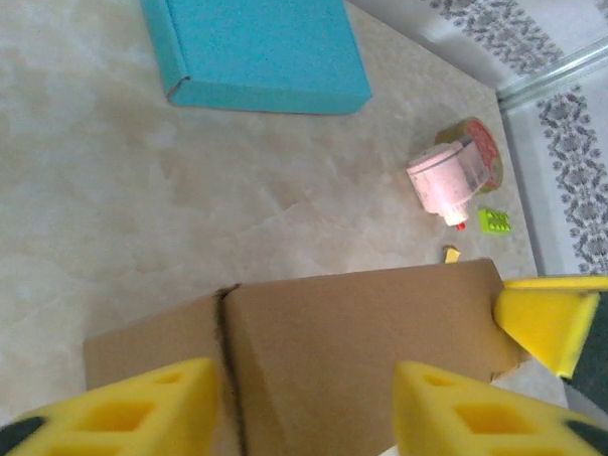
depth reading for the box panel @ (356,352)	12 cm
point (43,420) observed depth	6 cm
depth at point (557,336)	15 cm
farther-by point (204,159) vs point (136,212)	4 cm
